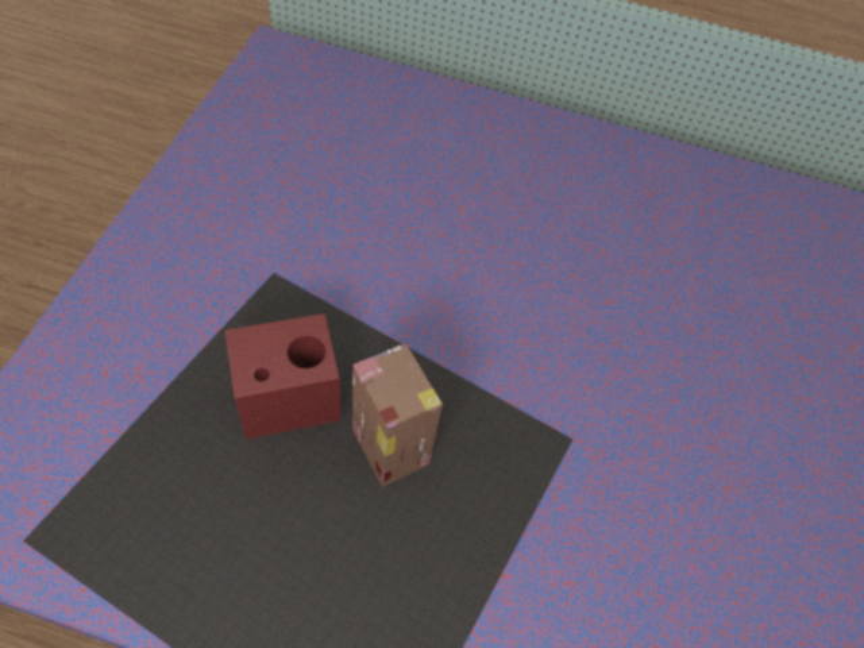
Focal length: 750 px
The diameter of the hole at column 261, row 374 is 1.2 centimetres.
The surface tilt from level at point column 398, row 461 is 90 deg.
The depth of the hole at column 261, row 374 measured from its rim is 1.6 centimetres.
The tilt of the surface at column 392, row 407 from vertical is 90 deg.
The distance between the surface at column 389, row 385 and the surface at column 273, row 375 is 9.7 centimetres.
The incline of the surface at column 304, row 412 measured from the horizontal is 90 deg.
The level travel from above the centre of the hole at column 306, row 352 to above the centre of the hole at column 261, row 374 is 3.8 centimetres.
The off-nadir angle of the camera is 34 deg.
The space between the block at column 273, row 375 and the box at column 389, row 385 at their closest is 1.4 centimetres.
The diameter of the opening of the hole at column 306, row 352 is 3.0 centimetres.
